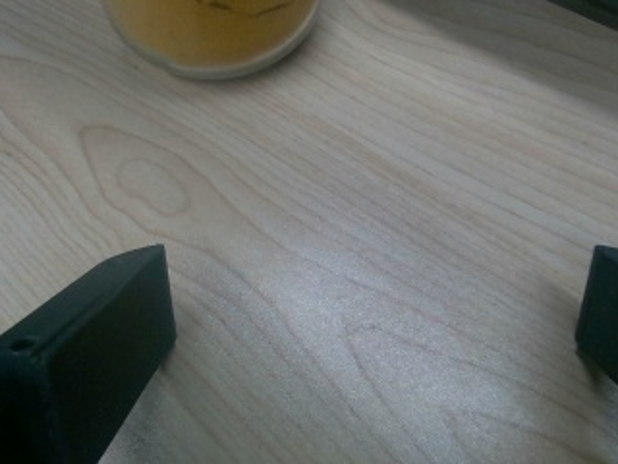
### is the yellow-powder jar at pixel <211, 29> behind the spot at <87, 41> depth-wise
no

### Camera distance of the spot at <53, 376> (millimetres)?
The camera is 56 millimetres from the spot at <53, 376>.

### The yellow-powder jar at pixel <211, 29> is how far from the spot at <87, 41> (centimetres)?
About 5.9 centimetres, straight-line.

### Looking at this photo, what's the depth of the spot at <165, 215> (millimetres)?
The depth is 109 millimetres.

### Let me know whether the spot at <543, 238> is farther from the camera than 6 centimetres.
yes

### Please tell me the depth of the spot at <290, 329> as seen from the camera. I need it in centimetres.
About 9.4 centimetres.

